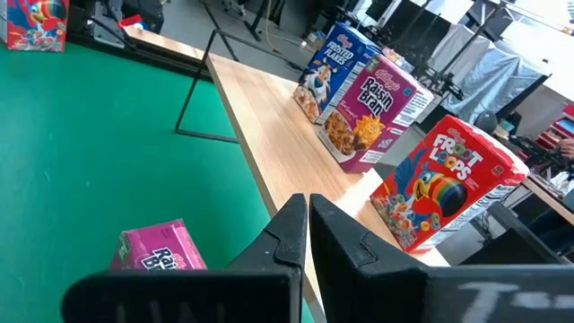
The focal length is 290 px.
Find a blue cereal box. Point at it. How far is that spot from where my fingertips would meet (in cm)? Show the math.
Where the fingertips would meet: pixel (312, 209), depth ≈ 10.9 cm
Blue cereal box: pixel (343, 55), depth ≈ 37.2 cm
Forward = object depth - fingertip depth = 37.2 - 10.9 = 26.3 cm
Right of the fingertips ≈ 6.6 cm
Down from the fingertips ≈ -15.3 cm
Straight-line distance = √(forward² + right² + down²) = √(26.3² + 6.6² + (-15.3)²) = 31.1 cm
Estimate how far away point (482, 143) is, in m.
0.241
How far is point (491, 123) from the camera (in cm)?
336.6
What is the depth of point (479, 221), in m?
2.543
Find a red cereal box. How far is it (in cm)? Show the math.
Position in the image: (461, 170)
Edges: (414, 149), (473, 217)
Apparent size = √((473 - 414)² + (217 - 149)²) = 90 px
Actual size ≈ 7.9 cm
Depth = focal length × actual size / apparent size = 290 × 7.9 / 90 = 25.5 cm
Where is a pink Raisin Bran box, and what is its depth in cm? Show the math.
Position in the image: (386, 100)
Edges: (334, 157), (406, 73)
Apparent size = √((406 - 334)² + (157 - 73)²) = 111 px
Actual size ≈ 12.1 cm
Depth = focal length × actual size / apparent size = 290 × 12.1 / 111 = 31.6 cm
